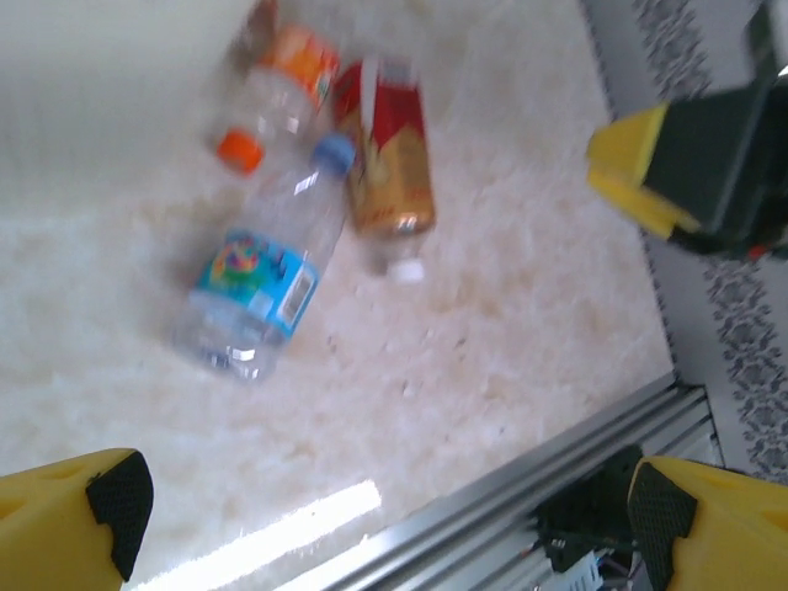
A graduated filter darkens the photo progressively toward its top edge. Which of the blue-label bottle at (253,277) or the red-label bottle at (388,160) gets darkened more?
the red-label bottle
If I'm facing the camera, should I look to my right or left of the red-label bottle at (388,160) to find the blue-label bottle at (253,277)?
right
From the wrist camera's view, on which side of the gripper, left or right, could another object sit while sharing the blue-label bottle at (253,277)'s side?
left
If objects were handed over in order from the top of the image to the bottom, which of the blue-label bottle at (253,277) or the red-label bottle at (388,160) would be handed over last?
the blue-label bottle
